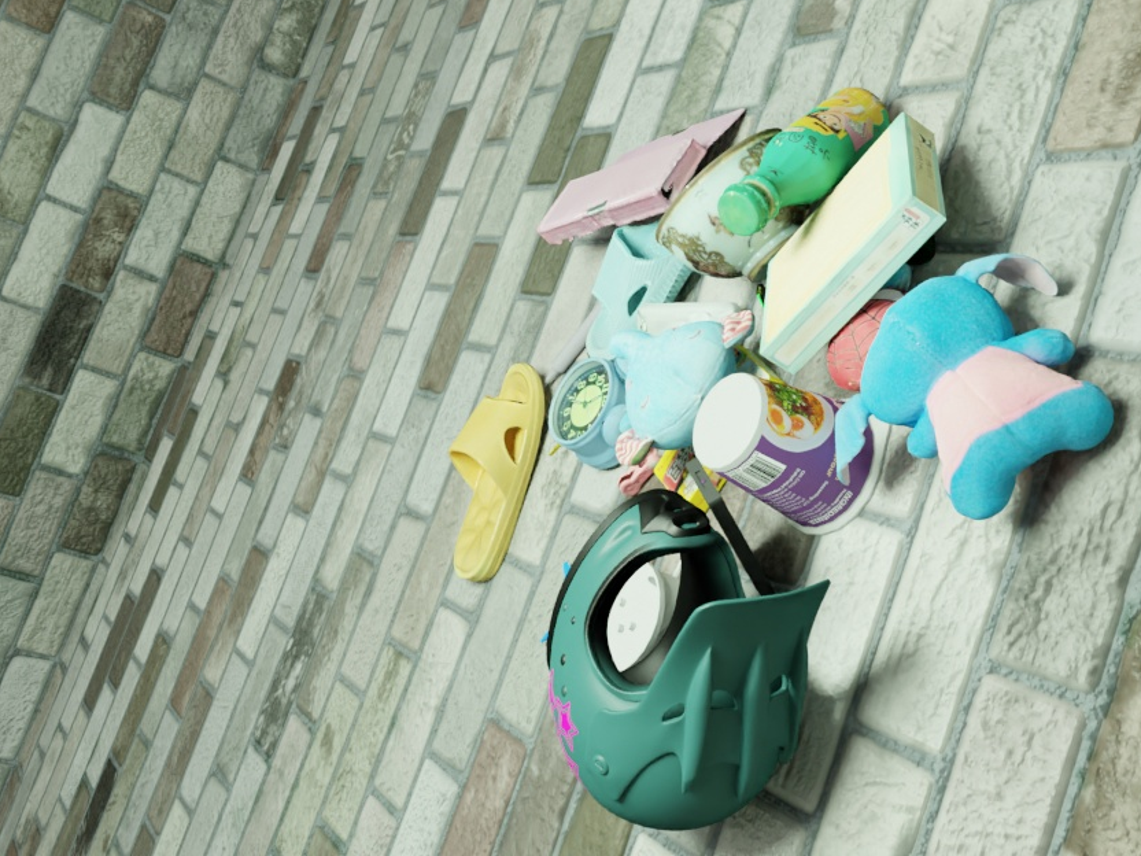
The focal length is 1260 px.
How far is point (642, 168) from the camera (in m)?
1.398
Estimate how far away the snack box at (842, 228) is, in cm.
105.4
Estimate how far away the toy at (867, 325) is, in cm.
105.2
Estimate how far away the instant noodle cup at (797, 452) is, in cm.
103.8
